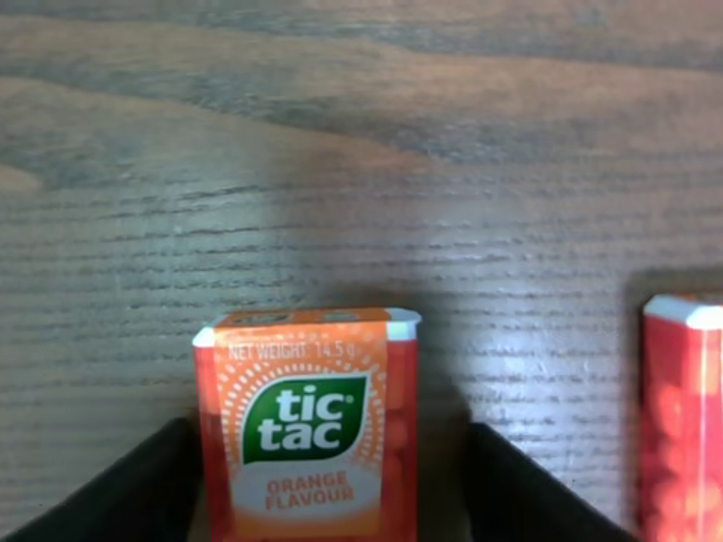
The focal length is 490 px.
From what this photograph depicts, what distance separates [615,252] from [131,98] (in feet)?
0.32

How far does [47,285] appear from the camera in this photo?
90 mm

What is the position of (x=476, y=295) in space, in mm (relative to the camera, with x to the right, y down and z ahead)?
(22, 5, 95)

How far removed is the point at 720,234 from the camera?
0.10m

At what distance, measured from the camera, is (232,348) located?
0.251ft

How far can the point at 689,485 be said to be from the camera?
0.09 metres

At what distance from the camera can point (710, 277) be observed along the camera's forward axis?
98 millimetres

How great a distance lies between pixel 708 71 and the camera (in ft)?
0.31

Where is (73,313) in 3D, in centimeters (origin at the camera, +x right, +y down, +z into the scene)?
(-5.6, 0.8, 9.0)

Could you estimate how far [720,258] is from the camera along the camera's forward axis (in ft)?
0.32

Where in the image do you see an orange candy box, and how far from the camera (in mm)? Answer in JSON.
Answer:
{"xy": [308, 429], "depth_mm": 78}

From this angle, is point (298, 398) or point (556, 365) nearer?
point (298, 398)

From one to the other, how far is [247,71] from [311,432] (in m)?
0.07

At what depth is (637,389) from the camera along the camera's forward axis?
99 mm

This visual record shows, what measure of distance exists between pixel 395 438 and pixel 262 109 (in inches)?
2.49
